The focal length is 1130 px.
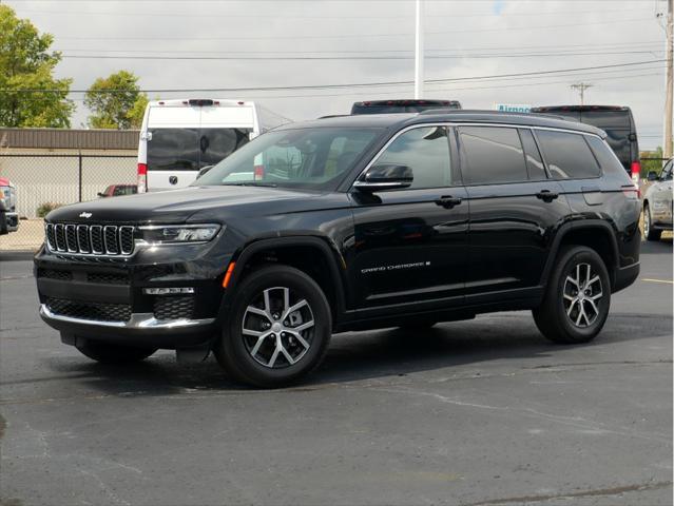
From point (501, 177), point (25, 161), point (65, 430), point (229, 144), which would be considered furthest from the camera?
point (25, 161)

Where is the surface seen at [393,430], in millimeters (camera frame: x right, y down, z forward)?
(306, 954, 6090)

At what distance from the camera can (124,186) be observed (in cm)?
4416

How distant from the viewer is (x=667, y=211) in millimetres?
22578

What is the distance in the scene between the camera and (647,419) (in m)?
6.43

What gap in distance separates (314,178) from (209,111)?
11.8m

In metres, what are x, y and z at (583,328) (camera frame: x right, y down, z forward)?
(2.01, 0.61, 9.22)

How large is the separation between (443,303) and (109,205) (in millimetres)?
2497

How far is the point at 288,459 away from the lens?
18.0 feet

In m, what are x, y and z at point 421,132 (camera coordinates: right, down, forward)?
(0.62, -0.88, 8.29)

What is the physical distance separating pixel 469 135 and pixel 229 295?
2522mm

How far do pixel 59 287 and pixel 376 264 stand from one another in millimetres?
2109

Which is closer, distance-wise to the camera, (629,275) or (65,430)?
(65,430)

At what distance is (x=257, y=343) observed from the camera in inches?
283

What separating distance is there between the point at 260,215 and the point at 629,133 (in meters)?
15.5

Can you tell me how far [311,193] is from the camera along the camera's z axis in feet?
25.0

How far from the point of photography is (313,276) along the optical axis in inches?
302

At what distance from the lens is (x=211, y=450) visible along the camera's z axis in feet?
18.5

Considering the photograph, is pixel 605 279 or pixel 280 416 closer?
pixel 280 416

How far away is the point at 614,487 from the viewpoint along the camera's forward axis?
4992mm

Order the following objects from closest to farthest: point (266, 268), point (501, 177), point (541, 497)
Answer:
point (541, 497) → point (266, 268) → point (501, 177)

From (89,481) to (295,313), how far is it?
98.2 inches

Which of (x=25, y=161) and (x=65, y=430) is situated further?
(x=25, y=161)
